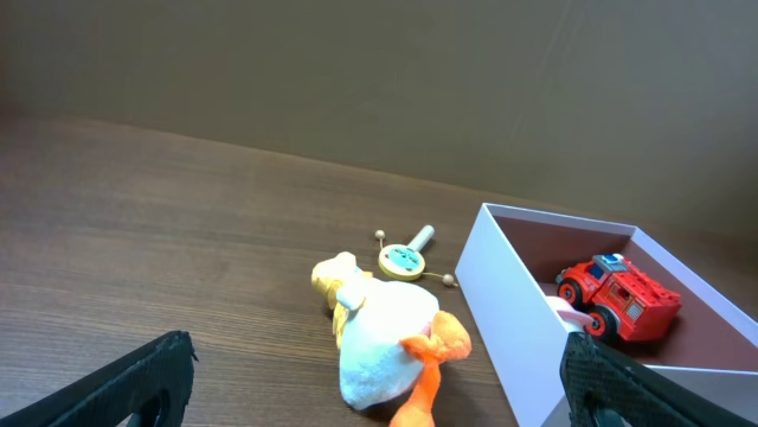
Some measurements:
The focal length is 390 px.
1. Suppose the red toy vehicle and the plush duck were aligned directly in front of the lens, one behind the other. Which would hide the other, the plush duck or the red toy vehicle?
the plush duck
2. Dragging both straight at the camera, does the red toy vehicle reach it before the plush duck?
no
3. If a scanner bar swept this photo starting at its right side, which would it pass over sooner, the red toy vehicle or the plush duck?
the red toy vehicle
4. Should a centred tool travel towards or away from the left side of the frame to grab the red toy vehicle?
away from
